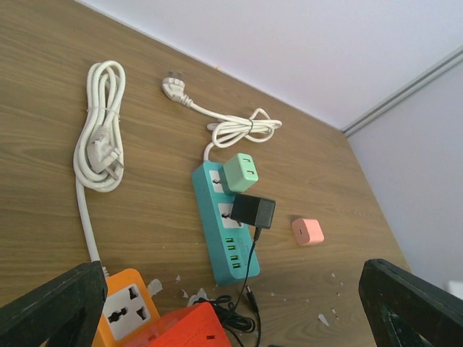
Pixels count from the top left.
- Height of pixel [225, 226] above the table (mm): 31
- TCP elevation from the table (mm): 208
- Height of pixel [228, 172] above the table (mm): 50
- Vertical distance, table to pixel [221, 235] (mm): 30
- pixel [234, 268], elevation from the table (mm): 30
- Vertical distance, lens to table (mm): 284
